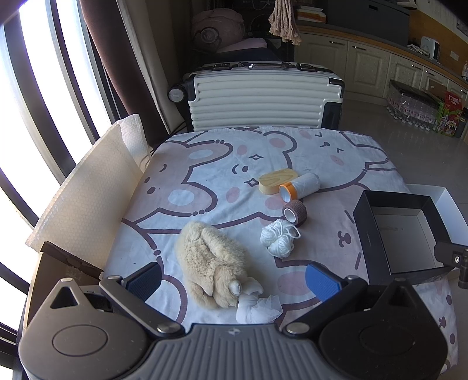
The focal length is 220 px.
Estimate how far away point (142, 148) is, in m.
0.611
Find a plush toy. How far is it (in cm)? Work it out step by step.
Location: (211, 257)
Edges: (195, 301), (221, 233)
Span in the image = sqrt((221 - 195)^2 + (301 - 233)^2) = 73 px
True span ≈ 11.1 cm
Distance = focal length * true span / span in the image = 220 * 11.1 / 73 = 33.5 cm
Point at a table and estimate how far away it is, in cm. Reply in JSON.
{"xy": [205, 164], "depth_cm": 56.0}
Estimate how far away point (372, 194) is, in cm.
36.4
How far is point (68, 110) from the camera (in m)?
0.387
